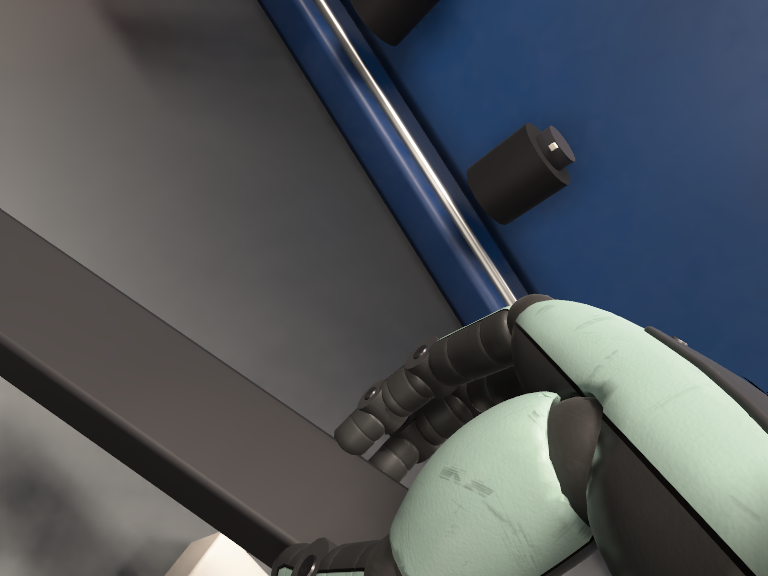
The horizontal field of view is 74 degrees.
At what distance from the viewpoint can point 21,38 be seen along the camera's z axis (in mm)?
336

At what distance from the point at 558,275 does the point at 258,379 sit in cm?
35.8

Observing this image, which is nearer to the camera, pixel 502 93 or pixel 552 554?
pixel 552 554

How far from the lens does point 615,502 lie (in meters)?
0.062

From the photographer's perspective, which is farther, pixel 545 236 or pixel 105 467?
pixel 545 236

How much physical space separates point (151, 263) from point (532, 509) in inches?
12.12

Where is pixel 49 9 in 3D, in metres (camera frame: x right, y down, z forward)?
(-0.239, -0.199, 0.364)

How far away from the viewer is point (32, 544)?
21.9cm

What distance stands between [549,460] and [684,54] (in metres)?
0.504

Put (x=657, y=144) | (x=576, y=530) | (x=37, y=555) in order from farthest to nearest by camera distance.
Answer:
(x=657, y=144), (x=37, y=555), (x=576, y=530)

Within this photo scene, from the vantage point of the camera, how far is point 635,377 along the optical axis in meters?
0.073

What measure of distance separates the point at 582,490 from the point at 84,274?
0.152m

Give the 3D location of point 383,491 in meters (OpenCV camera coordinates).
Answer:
(0.000, 0.060, 0.149)

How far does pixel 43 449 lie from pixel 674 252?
52.1cm

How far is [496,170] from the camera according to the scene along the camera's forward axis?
1.550 ft

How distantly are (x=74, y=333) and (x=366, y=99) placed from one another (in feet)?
1.509

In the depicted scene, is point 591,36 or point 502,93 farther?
point 502,93

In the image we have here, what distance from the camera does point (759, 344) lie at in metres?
0.477

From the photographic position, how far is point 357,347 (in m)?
0.422

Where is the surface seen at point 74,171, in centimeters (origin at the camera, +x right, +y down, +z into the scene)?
(-19.3, -7.3, 31.7)

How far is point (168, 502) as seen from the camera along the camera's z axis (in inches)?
10.40

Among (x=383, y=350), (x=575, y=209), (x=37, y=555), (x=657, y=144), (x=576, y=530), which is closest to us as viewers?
(x=576, y=530)

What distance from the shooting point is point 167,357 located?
0.150 m
